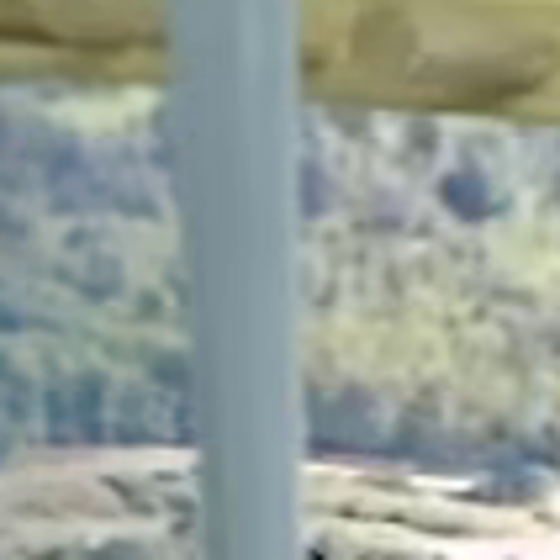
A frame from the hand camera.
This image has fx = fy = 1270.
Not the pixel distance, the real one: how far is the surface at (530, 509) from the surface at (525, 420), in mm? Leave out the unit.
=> 18
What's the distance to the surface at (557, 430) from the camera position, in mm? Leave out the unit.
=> 238
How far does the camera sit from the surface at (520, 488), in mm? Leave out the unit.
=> 243
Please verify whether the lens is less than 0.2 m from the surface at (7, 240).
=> Nope
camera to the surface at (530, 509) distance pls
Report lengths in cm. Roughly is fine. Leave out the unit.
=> 24
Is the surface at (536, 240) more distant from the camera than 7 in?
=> Yep
